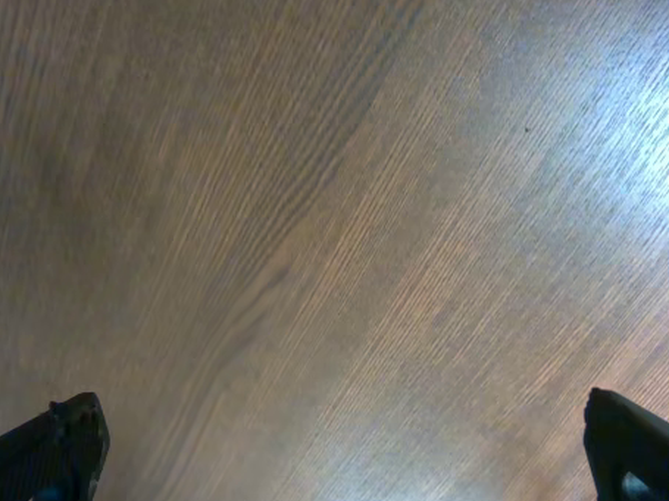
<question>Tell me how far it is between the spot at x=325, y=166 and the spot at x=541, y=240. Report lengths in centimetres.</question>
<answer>13.7 centimeters.</answer>
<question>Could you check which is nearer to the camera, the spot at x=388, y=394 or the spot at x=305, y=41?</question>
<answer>The spot at x=305, y=41.</answer>
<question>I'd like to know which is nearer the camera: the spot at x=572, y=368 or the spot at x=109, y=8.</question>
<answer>The spot at x=109, y=8.</answer>
